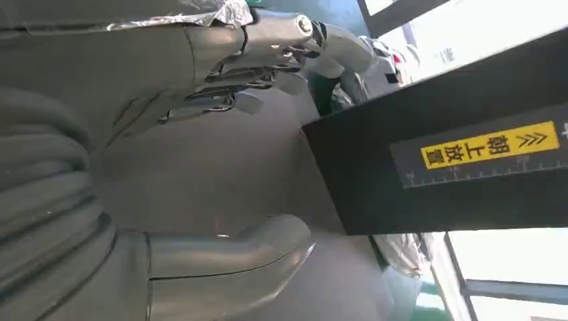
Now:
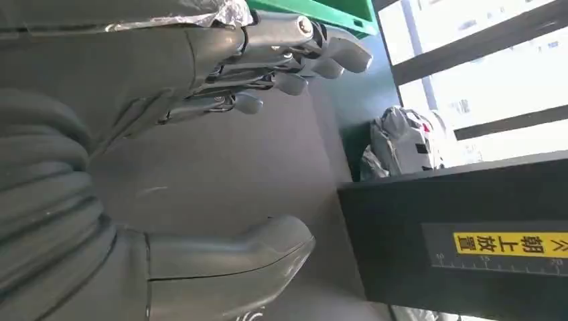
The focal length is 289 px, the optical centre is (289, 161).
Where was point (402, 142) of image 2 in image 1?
[370, 73]
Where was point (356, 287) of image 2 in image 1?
[335, 224]
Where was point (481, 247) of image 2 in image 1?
[449, 158]
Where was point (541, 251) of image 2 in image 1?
[507, 150]
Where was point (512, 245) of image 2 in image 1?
[479, 150]
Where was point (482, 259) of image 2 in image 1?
[451, 170]
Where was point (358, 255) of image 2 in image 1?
[332, 190]
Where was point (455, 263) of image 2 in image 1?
[426, 179]
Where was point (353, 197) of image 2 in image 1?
[319, 129]
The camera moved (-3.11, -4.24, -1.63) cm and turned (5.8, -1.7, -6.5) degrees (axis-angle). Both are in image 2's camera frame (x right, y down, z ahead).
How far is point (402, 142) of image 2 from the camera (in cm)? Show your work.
Same point in image 1: (370, 73)
Lens distortion: small
With the camera's turn undone = (370, 73) rotated by (-5.8, 1.7, 6.5) degrees = (385, 113)
Shift in y = 113 − 142 = -29 px
Pixels from centre = 113 − 161 = -48 px
Depth = (focal length × move down − pixels from centre × move ahead) / shift = (289 × (-4.24) − (-48) × (-1.63)) / (-29) = (-1225.36 − 78.24) / (-29) = -1303.6 / (-29) = 45.0 cm
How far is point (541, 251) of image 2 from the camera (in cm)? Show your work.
Same point in image 1: (507, 150)
Lens distortion: small
With the camera's turn undone = (507, 150) rotated by (-5.8, 1.7, 6.5) degrees = (520, 205)
Shift in y = 205 − 251 = -46 px
Pixels from centre = 205 − 161 = 44 px
Depth = (focal length × move down − pixels from centre × move ahead) / shift = (289 × (-4.24) − 44 × (-1.63)) / (-46) = (-1225.36 − (-71.72)) / (-46) = -1153.64 / (-46) = 25.1 cm
